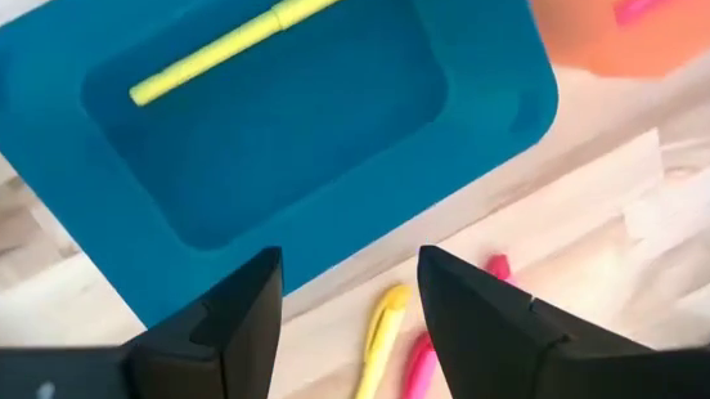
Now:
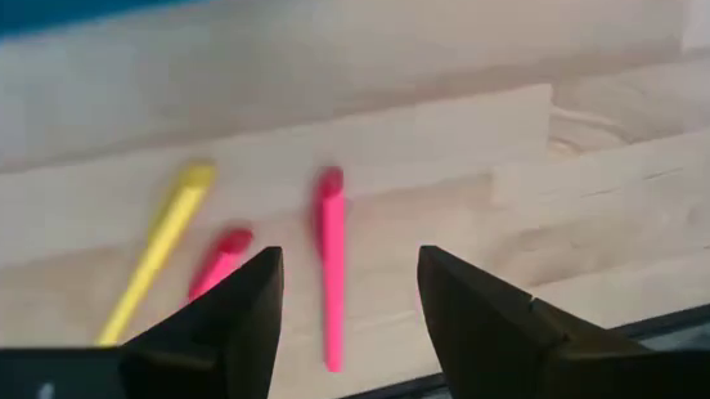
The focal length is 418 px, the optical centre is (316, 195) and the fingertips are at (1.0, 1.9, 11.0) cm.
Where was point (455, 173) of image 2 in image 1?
[594, 224]
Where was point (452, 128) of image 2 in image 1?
[583, 190]
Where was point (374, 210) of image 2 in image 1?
[535, 276]
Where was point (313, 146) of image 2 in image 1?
[477, 241]
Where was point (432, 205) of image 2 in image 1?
[580, 256]
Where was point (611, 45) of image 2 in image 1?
[699, 80]
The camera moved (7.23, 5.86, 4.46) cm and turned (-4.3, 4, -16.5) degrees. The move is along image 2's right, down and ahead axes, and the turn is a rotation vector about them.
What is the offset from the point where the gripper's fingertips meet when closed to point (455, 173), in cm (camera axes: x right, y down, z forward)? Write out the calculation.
Same point in image 1: (594, 224)
Lens distortion: small
Without the rotation = (594, 224) rotated by (4.3, -4, 16.5) degrees = (538, 262)
Disparity in y = 262 - 173 = 89 px
Pixels from centre = 262 - 195 = 67 px
Depth = (focal length * move down - pixels from centre * move ahead) / disparity = (418 * 5.86 - 67 * 4.46) / 89 = (2449.48 - 298.82) / 89 = 2150.66 / 89 = 24.2 cm
Right of the camera = (x - centre x) * depth / focal length = (455 - 316) * 24.2 / 418 = 8.0 cm
Down from the camera = (y - centre y) * depth / focal length = (173 - 195) * 24.2 / 418 = -1.3 cm
From the fingertips = (right, down, depth) - fingertips = (8.0, -1.3, 24.2) - (1.0, 1.9, 11.0) = (7.0, -3.2, 13.2) cm
If I closed now, would that point be between the fingertips? no
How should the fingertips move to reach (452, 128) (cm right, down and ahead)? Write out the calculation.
Same point in image 1: (583, 190)
Lens distortion: small
Without the rotation = (583, 190) rotated by (4.3, -4, 16.5) degrees = (539, 229)
Disparity in y = 229 - 128 = 101 px
Pixels from centre = 229 - 195 = 34 px
Depth = (focal length * move down - pixels from centre * move ahead) / disparity = (418 * 5.86 - 34 * 4.46) / 101 = (2449.48 - 151.64) / 101 = 2297.84 / 101 = 22.8 cm
Right of the camera = (x - centre x) * depth / focal length = (452 - 316) * 22.8 / 418 = 7.4 cm
Down from the camera = (y - centre y) * depth / focal length = (128 - 195) * 22.8 / 418 = -3.7 cm
From the fingertips = (right, down, depth) - fingertips = (7.4, -3.7, 22.8) - (1.0, 1.9, 11.0) = (6.4, -5.6, 11.8) cm
If I closed now, would that point be between the fingertips? no
